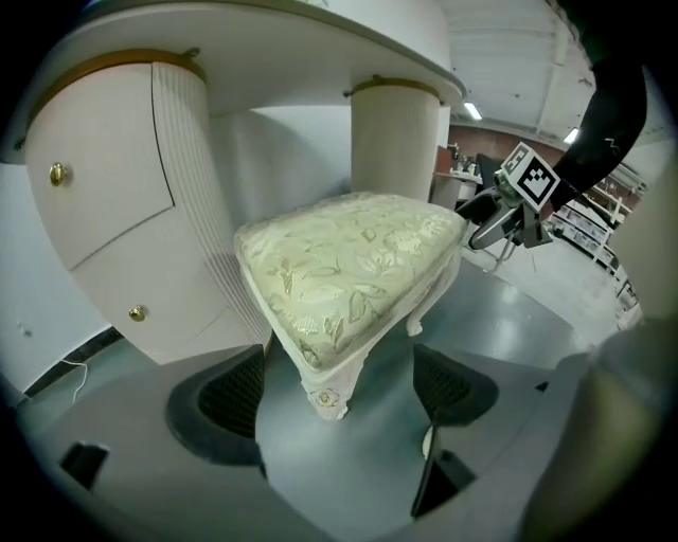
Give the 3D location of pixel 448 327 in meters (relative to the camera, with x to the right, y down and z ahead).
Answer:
(0.406, 0.222, 0.521)

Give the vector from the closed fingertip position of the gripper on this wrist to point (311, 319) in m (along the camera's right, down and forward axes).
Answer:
(-0.026, -0.023, -0.016)

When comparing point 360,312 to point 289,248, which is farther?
point 289,248

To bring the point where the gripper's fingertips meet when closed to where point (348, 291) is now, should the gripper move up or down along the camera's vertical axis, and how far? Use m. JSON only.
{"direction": "up", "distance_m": 0.039}

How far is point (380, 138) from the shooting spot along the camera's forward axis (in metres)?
0.359

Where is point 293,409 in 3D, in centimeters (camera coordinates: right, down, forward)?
(-12.9, 38.0, 34.2)

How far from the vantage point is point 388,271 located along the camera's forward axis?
124mm

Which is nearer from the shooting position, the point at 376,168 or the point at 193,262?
the point at 193,262

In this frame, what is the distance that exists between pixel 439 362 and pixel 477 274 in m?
0.992

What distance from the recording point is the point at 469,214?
28.1cm

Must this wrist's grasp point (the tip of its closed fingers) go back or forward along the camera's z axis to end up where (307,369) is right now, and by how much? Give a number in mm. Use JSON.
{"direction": "back", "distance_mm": 20}

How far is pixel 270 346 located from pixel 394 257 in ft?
1.726

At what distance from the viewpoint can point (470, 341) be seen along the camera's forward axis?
1.536 ft

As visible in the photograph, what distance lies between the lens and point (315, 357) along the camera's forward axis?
0.280 ft

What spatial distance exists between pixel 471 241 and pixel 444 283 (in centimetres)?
16.2

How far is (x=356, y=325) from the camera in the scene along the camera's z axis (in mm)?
97

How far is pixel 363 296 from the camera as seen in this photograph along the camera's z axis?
4.16 inches

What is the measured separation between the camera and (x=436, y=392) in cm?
7.5

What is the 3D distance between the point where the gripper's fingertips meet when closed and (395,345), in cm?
45.5

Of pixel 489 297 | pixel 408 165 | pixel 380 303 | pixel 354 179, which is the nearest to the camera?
pixel 380 303

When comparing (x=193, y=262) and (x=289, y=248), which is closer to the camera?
(x=289, y=248)

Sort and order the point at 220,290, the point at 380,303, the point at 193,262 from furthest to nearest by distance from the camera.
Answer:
the point at 220,290 > the point at 193,262 > the point at 380,303

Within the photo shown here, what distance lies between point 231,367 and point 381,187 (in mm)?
514

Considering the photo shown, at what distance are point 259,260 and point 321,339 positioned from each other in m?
0.100

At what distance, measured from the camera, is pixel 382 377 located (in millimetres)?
407

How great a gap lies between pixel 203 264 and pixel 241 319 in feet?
0.585

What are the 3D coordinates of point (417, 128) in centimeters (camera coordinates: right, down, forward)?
(21.0, -39.0, 33.0)
